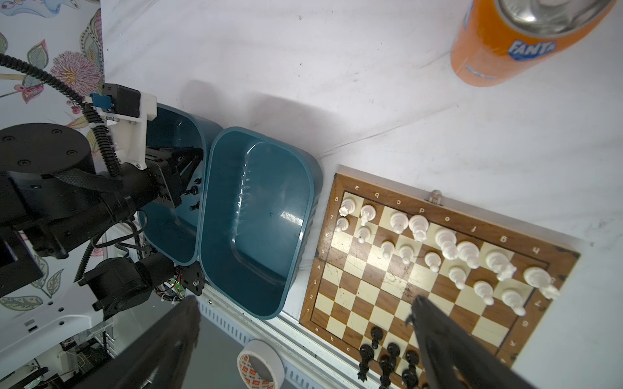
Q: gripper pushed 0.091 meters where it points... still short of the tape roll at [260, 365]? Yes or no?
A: Yes.
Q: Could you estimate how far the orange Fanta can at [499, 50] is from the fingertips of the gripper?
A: 0.183 meters.
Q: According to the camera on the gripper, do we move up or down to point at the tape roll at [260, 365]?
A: Down.
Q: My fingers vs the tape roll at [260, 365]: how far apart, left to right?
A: Left 0.084 meters.
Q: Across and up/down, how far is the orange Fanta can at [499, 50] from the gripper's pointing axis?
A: Right 0.124 meters, up 0.096 meters.
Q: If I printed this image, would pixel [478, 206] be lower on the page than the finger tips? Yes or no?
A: No.
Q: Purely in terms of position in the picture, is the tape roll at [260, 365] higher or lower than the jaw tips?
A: Lower.
